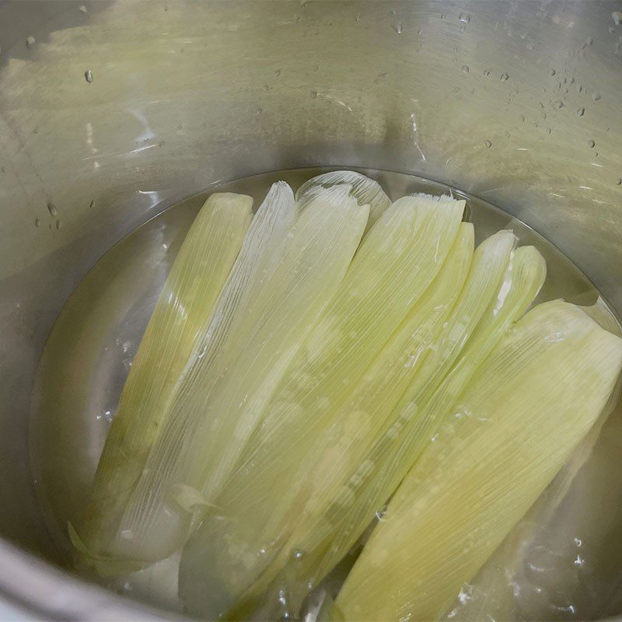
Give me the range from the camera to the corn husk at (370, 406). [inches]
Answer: It's roughly 13.9 inches from the lens.
